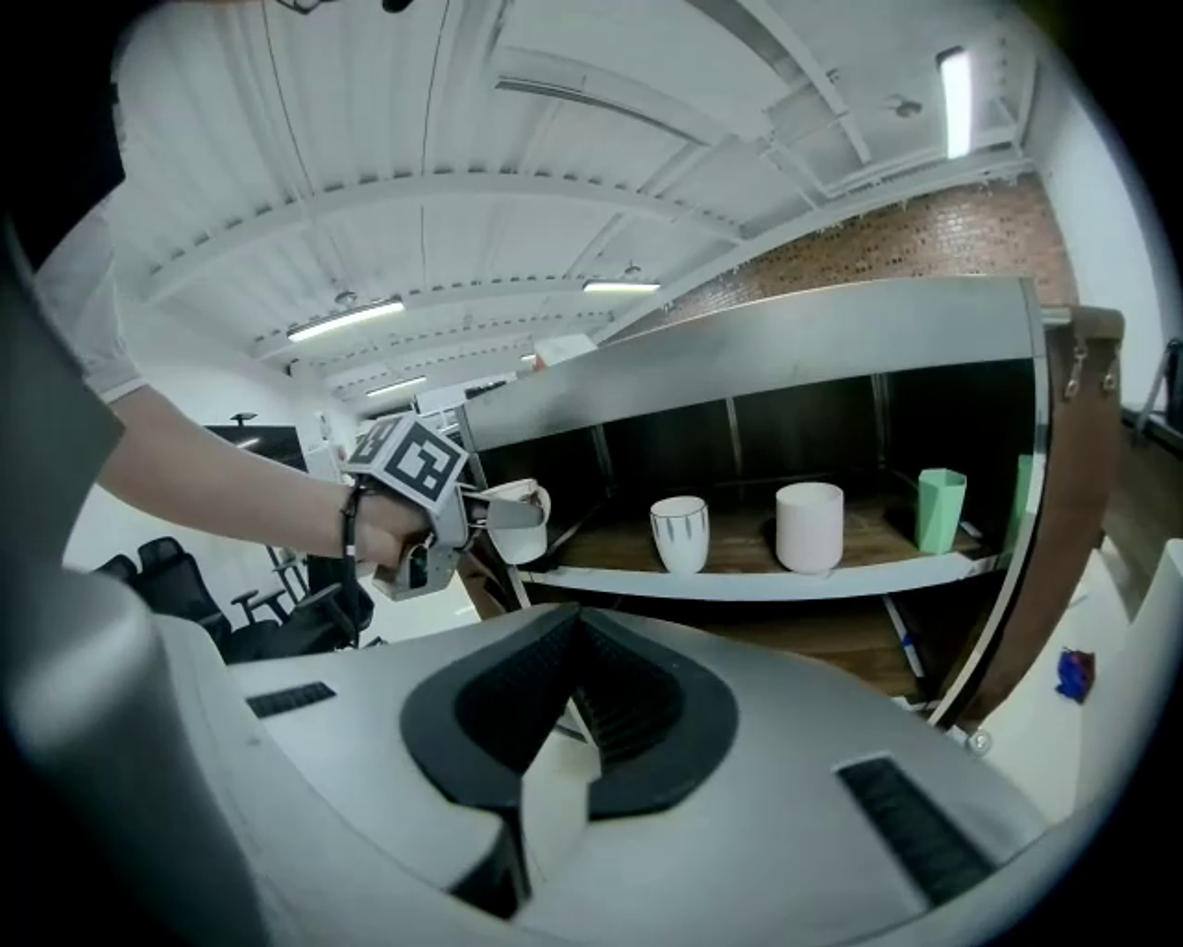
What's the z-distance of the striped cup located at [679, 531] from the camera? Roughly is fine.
It's 0.34m away.

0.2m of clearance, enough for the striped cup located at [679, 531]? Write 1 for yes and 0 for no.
1

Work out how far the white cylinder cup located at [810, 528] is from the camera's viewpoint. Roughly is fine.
The camera is 0.27m from the white cylinder cup located at [810, 528].

